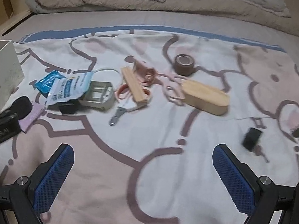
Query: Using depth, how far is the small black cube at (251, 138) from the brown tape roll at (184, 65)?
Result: about 18.1 cm
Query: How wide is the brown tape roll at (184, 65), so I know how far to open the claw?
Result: about 4.0 cm
